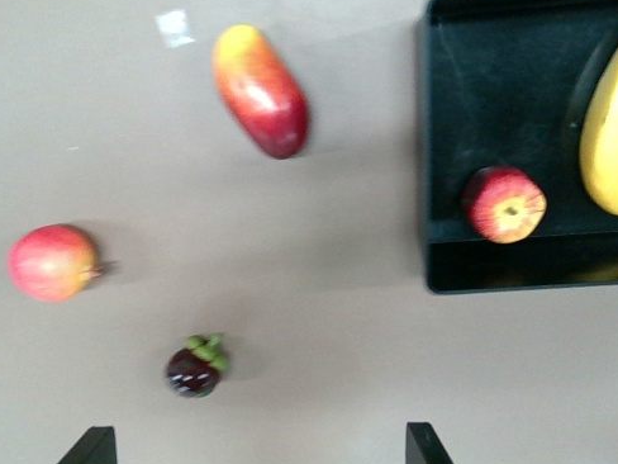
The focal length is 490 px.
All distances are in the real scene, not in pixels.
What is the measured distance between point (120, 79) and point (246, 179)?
153 mm

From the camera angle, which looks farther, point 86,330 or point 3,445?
point 3,445

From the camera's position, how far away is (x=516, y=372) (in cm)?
56.9

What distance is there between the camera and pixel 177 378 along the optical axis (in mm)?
527

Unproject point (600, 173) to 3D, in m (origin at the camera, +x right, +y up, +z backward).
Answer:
(0.268, 0.054, -0.457)

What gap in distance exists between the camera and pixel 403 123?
0.481 metres

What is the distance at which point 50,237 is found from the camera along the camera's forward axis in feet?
1.577

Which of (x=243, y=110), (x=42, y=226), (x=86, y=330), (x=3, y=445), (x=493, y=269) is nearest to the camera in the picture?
(x=243, y=110)

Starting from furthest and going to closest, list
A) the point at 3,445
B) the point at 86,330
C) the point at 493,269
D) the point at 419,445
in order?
the point at 3,445 > the point at 86,330 > the point at 493,269 > the point at 419,445

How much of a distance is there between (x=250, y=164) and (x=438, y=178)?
190 millimetres

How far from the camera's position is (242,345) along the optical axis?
56.8cm

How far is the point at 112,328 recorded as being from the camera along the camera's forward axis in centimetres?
56.7

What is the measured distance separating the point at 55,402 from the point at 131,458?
0.406 ft

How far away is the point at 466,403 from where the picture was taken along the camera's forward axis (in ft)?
1.920

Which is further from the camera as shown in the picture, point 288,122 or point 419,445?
point 288,122

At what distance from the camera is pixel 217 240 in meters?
0.526

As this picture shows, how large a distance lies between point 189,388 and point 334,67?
0.367 meters

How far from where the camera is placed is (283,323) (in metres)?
0.557

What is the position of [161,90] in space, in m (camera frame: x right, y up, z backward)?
(-0.143, 0.137, -0.475)

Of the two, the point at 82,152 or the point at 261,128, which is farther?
the point at 82,152

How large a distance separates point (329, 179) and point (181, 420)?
0.360 m

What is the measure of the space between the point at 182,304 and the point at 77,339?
0.142m

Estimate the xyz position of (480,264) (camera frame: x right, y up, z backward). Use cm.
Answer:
(16.4, -3.1, -47.4)
